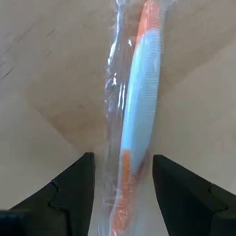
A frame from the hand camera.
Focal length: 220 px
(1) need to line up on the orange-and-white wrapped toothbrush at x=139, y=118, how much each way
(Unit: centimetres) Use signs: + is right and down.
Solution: 0.6, -2.4
